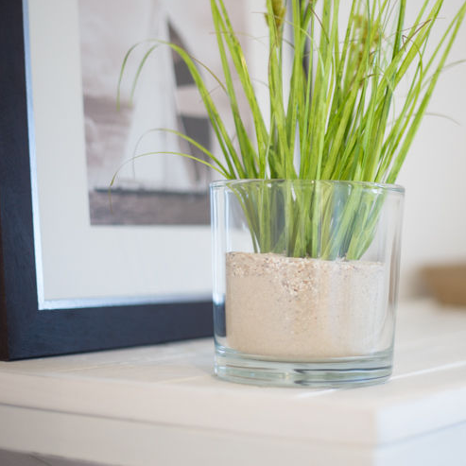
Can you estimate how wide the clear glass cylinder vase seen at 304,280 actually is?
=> Around 0.123 m.
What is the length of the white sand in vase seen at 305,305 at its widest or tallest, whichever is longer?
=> Around 0.097 m.
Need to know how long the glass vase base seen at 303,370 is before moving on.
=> Around 0.106 m.
